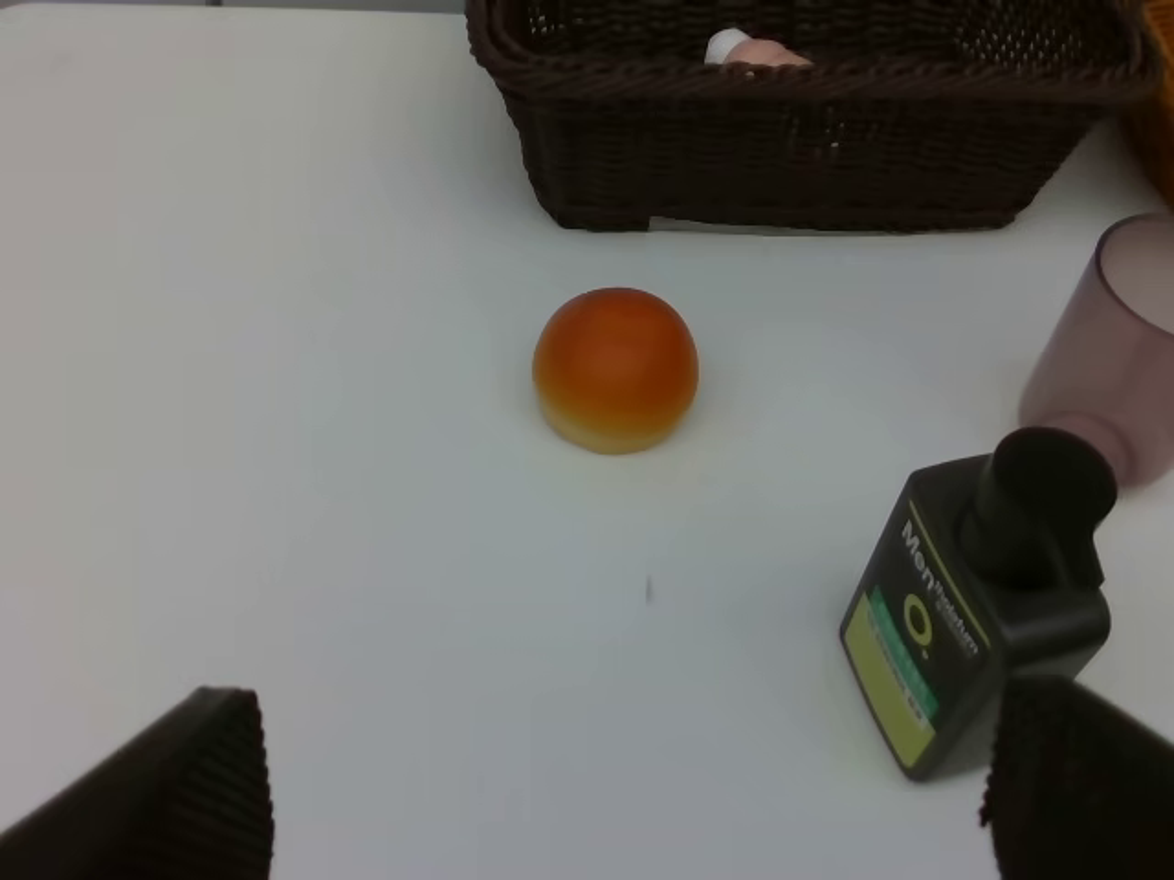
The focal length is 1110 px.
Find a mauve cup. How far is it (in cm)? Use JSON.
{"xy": [1108, 351], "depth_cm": 39.2}
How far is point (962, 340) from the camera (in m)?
0.499
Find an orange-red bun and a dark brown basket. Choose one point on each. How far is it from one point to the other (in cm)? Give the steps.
Orange-red bun: pixel (615, 367), depth ~ 42.1 cm
Dark brown basket: pixel (606, 154), depth ~ 47.6 cm
Difference across the image ~ 9.5 cm
Depth difference = 47.6 - 42.1 = 5.5 cm
Distance = sqrt(difference across the image**2 + depth difference**2) = sqrt(9.5**2 + 5.5**2) = 11.0 cm
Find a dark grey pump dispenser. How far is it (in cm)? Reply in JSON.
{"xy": [980, 629], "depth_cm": 30.8}
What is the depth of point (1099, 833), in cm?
9.1
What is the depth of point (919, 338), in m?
0.499
